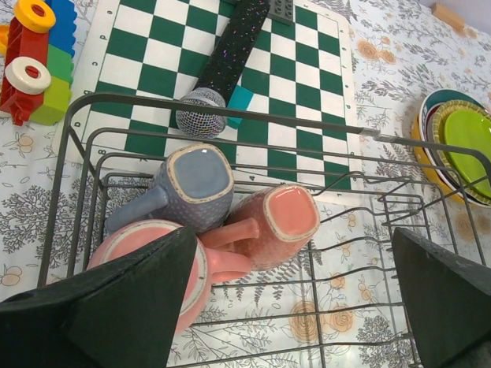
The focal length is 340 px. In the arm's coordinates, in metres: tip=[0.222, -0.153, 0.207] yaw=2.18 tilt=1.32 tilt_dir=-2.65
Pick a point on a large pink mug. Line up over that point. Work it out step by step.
Large pink mug: at (219, 265)
Spot straight below the gripper: (232, 274)
Gap right in the picture ≈ -0.013 m
Gap up in the picture ≈ 0.002 m
Picture right, in the arm's axes = (cos(yaw), sin(yaw)) = (cos(2.18), sin(2.18)) = (-0.572, 0.820)
Picture up, in the arm's axes = (-sin(yaw), cos(yaw)) = (-0.820, -0.572)
Move = gap right · picture right + gap up · picture up = -0.013 · (-0.572, 0.820) + 0.002 · (-0.820, -0.572) = (0.006, -0.012) m
New position = tip + move = (0.222, -0.153) + (0.006, -0.012) = (0.228, -0.165) m
Distance to move = √(0.006² + (-0.012)²) = 0.013 m
Lined up to begin with (within 0.02 m)? 0.013 < 0.02, so yes
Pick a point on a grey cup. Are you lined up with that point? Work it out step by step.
Grey cup: at (187, 198)
Spot straight below the gripper: (232, 274)
Gap right in the picture ≈ -0.038 m
Gap up in the picture ≈ 0.043 m
Picture right, in the arm's axes = (cos(yaw), sin(yaw)) = (cos(2.18), sin(2.18)) = (-0.572, 0.820)
Picture up, in the arm's axes = (-sin(yaw), cos(yaw)) = (-0.820, -0.572)
Move = gap right · picture right + gap up · picture up = -0.038 · (-0.572, 0.820) + 0.043 · (-0.820, -0.572) = (-0.014, -0.056) m
New position = tip + move = (0.222, -0.153) + (-0.014, -0.056) = (0.208, -0.209) m
Distance to move = √((-0.014)² + (-0.056)²) = 0.058 m
Lined up (within 0.02 m)? 0.058 ≥ 0.02, so no
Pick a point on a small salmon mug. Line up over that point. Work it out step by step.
Small salmon mug: at (273, 222)
Spot straight below the gripper: (232, 274)
Gap right in the picture ≈ 0.022 m
Gap up in the picture ≈ 0.036 m
Picture right, in the arm's axes = (cos(yaw), sin(yaw)) = (cos(2.18), sin(2.18)) = (-0.572, 0.820)
Picture up, in the arm's axes = (-sin(yaw), cos(yaw)) = (-0.820, -0.572)
Move = gap right · picture right + gap up · picture up = 0.022 · (-0.572, 0.820) + 0.036 · (-0.820, -0.572) = (-0.042, -0.003) m
New position = tip + move = (0.222, -0.153) + (-0.042, -0.003) = (0.180, -0.156) m
Distance to move = √((-0.042)² + (-0.003)²) = 0.042 m
Lined up to begin with (within 0.02 m)? 0.042 ≥ 0.02, so no
